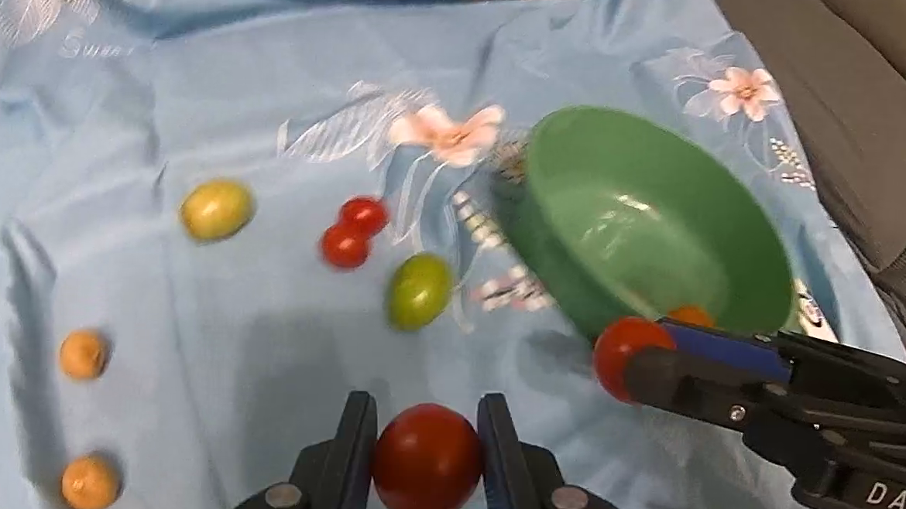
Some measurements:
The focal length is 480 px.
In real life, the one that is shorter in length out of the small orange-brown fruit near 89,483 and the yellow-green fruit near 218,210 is the small orange-brown fruit.
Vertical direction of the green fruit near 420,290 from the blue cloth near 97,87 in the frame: down
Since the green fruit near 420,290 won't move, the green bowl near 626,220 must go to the left in the image to meet it.
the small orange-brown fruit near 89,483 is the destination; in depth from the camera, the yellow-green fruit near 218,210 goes closer
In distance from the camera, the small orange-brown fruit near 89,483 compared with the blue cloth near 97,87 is closer.
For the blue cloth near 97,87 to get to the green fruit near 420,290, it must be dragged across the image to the right.
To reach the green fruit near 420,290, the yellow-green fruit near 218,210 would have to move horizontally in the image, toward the right.
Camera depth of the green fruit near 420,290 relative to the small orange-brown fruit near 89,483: farther.
